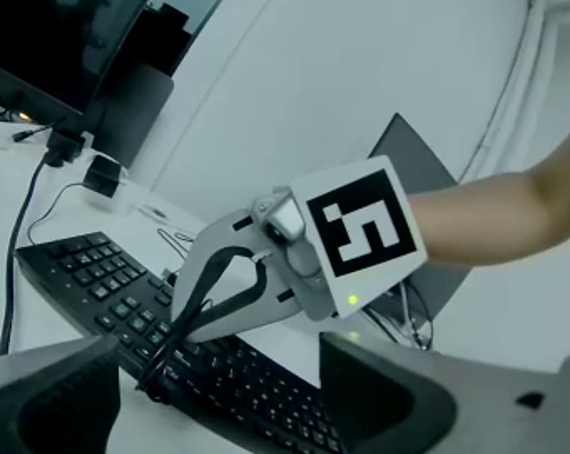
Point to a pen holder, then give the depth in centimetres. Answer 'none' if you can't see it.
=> none
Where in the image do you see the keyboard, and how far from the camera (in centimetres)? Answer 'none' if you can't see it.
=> (87, 271), 19.0 centimeters
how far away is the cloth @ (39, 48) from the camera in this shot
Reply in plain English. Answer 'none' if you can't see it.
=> none
